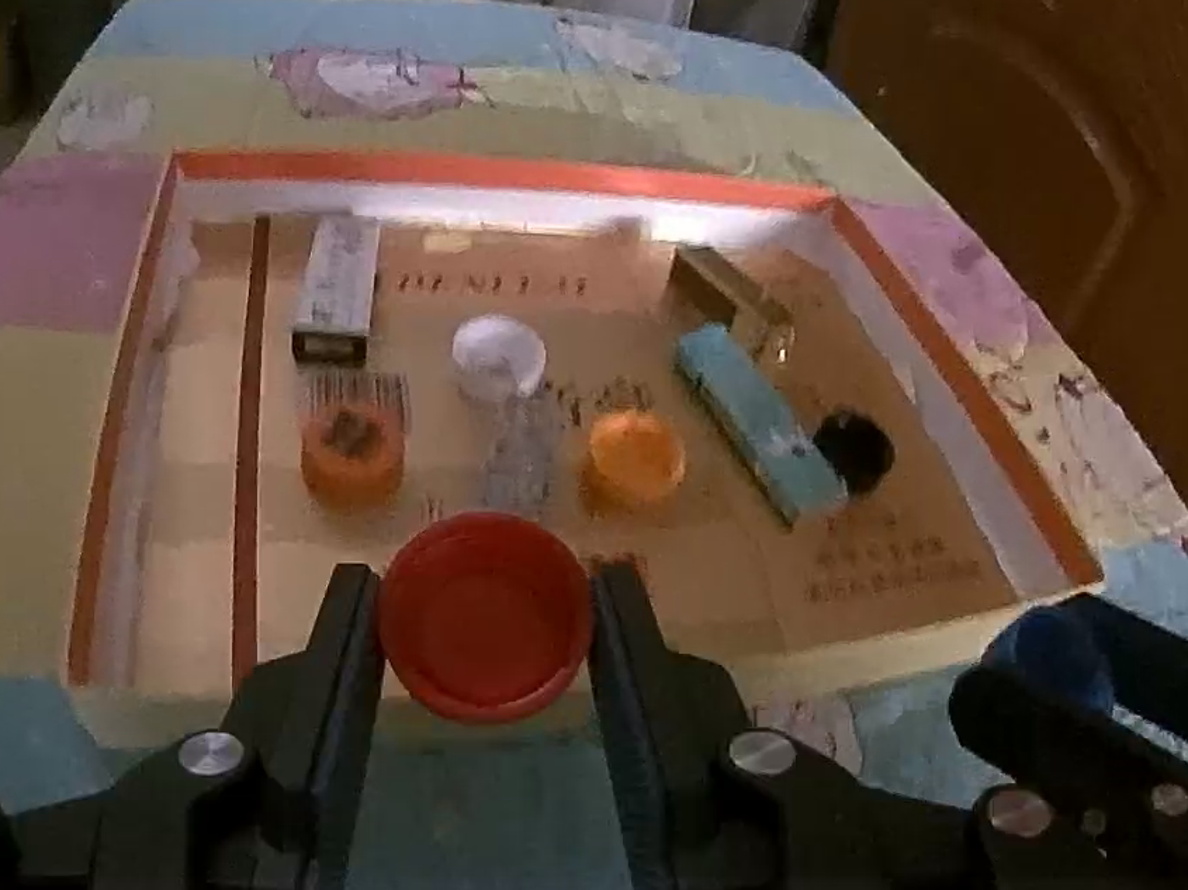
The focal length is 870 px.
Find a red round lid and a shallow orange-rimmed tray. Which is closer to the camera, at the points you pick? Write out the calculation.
Red round lid: at (484, 633), depth ≈ 11.8 cm
Shallow orange-rimmed tray: at (499, 176), depth ≈ 35.4 cm
Comparison: 11.8 < 35.4
Answer: red round lid
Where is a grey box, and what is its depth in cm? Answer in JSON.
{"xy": [339, 290], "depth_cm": 29.5}
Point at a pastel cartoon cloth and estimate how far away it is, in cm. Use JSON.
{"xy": [442, 73], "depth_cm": 49.5}
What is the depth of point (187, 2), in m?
0.552
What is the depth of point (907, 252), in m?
0.431
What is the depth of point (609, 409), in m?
0.290
